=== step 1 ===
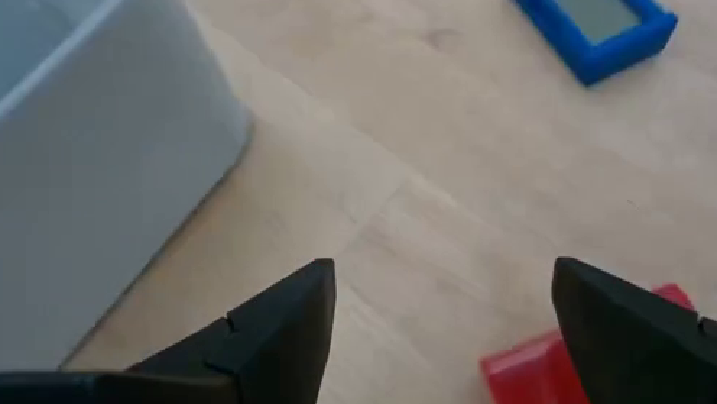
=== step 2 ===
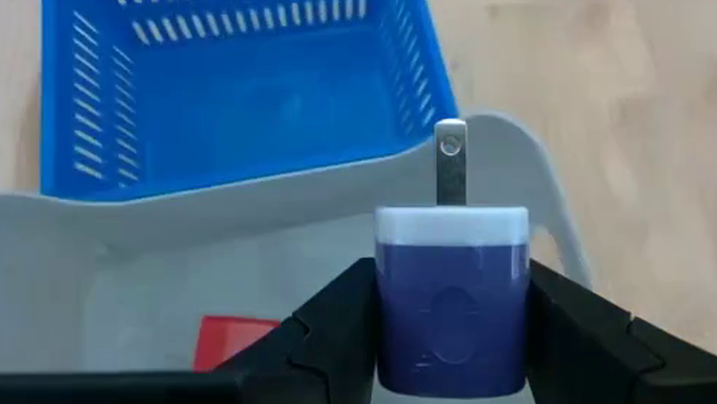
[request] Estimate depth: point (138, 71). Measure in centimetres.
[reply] Roughly 23.5 cm.
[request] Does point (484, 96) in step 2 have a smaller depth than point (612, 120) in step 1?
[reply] No.
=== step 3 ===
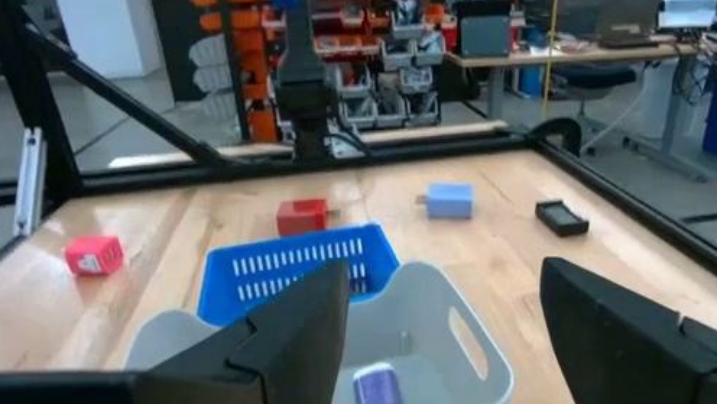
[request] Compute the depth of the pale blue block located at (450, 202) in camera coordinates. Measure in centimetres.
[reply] Roughly 54.0 cm.
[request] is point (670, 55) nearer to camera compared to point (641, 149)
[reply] Yes.
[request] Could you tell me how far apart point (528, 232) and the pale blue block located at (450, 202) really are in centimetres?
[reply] Roughly 9.5 cm.
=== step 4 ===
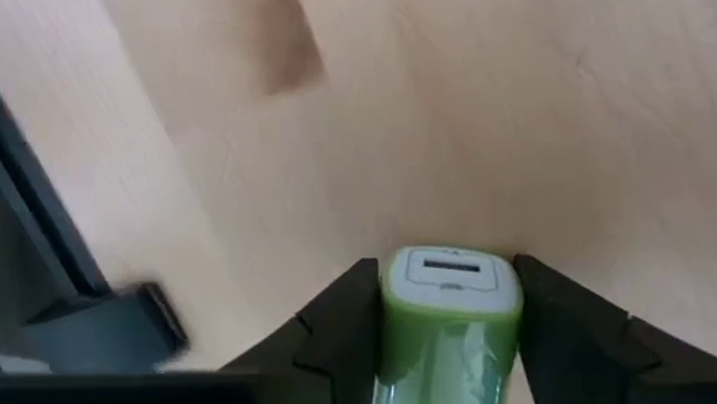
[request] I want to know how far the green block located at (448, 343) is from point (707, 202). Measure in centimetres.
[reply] Roughly 6.0 cm.
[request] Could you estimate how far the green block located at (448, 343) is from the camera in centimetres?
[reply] Roughly 8.2 cm.
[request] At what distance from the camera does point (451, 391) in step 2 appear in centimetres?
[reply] Roughly 8.2 cm.
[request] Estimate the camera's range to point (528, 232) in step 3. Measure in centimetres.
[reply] Roughly 50.2 cm.
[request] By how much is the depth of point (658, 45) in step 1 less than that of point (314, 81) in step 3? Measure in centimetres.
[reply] 51.8 cm.
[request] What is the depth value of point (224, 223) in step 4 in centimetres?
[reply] Roughly 12.0 cm.
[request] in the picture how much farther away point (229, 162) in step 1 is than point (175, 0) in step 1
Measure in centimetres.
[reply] Roughly 4.8 cm.
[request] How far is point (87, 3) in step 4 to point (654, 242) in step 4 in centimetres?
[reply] Roughly 13.3 cm.
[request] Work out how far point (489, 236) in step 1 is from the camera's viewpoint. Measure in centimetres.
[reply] Roughly 15.3 cm.
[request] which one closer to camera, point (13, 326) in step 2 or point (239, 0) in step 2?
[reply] Point (13, 326) in step 2.
